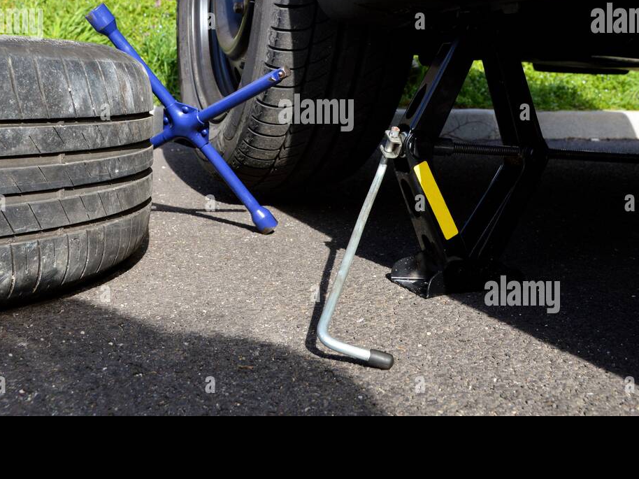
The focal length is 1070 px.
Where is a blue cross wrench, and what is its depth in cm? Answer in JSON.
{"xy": [194, 117], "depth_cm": 133.1}
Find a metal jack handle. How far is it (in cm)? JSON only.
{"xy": [347, 260], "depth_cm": 96.4}
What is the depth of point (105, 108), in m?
1.017
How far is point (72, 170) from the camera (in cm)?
98.0
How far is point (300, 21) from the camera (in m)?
1.232
